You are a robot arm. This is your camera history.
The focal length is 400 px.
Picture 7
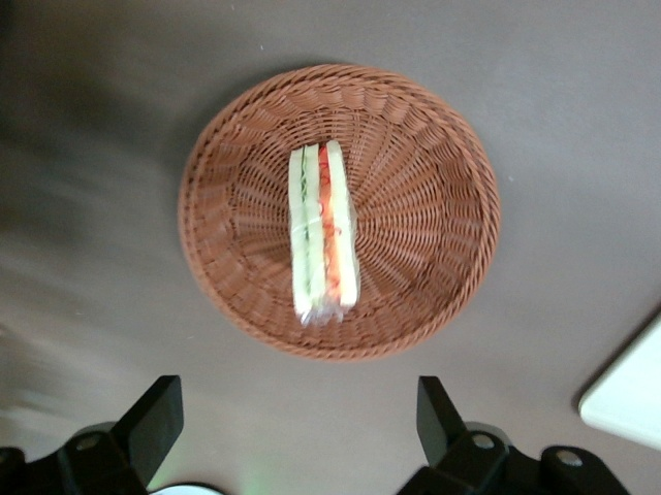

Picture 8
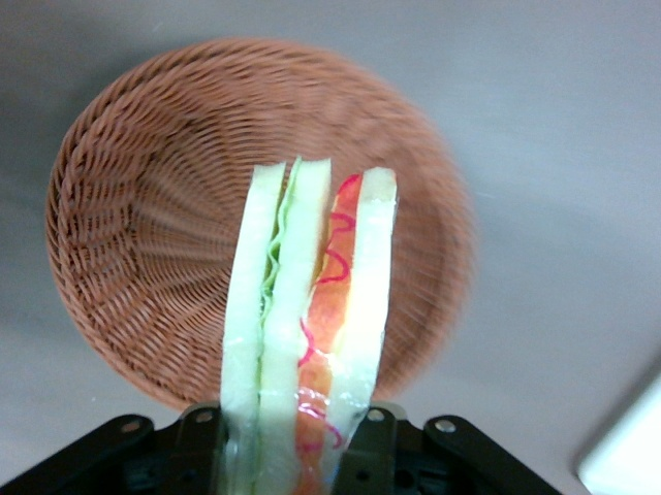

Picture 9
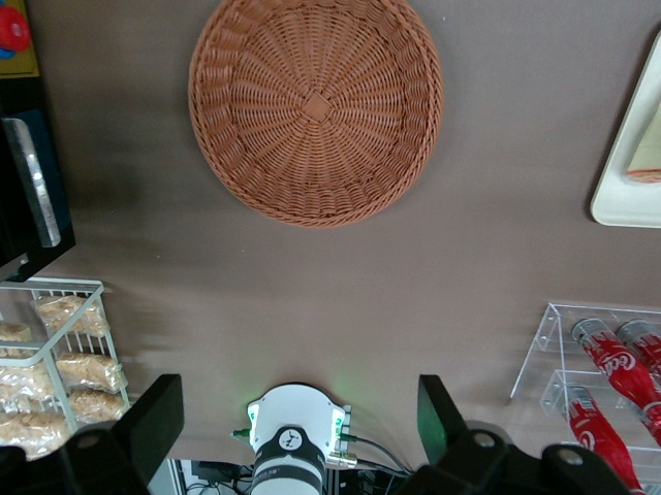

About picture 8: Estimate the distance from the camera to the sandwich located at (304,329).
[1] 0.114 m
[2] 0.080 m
1
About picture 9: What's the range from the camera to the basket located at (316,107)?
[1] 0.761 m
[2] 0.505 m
2
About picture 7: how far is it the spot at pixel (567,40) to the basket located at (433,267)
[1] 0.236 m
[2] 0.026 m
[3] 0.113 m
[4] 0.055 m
1
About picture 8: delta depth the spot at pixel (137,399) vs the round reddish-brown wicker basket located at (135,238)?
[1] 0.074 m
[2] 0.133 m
1
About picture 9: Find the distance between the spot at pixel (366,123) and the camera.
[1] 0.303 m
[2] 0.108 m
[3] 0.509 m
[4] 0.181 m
3
